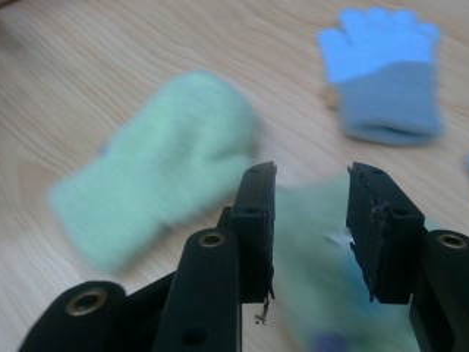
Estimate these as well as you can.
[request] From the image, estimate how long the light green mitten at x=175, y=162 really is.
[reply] roughly 4.2 inches
